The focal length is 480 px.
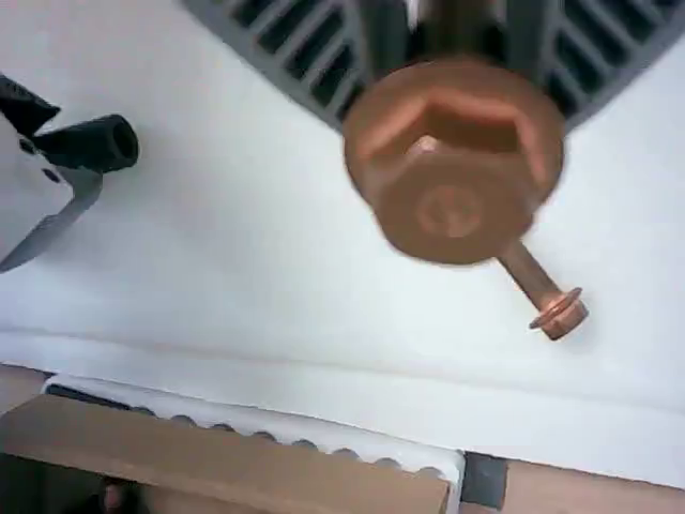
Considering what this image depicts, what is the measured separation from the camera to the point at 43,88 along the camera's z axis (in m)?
0.301

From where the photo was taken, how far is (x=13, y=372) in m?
0.287

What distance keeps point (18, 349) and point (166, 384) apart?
88 mm

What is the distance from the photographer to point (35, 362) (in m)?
0.282

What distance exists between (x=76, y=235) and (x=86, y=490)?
148 millimetres

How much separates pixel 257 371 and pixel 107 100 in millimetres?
190

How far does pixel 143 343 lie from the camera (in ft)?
0.950

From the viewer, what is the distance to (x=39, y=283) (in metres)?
0.290

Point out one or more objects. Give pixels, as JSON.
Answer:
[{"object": "bolt", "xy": [455, 160]}, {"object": "black sleeve", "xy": [96, 146]}]

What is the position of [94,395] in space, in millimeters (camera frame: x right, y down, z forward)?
(-143, 80, 280)

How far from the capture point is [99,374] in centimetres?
28.4

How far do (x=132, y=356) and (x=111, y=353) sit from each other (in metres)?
0.012

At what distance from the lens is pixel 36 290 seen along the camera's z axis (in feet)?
0.949

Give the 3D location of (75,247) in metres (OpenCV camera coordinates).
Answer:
(-0.163, -0.005, 0.296)

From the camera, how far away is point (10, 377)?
286mm
